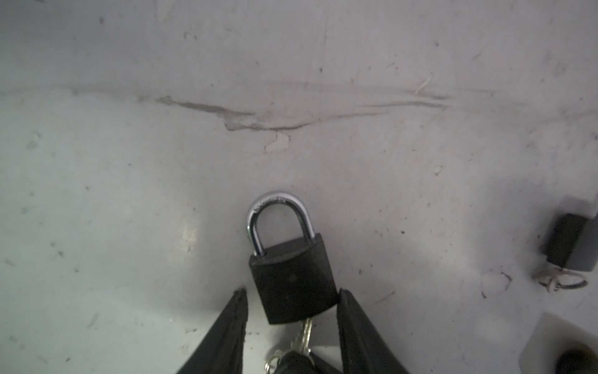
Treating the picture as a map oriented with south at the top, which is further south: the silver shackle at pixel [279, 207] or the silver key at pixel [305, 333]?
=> the silver shackle
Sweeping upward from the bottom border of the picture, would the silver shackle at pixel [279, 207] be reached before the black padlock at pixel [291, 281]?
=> no
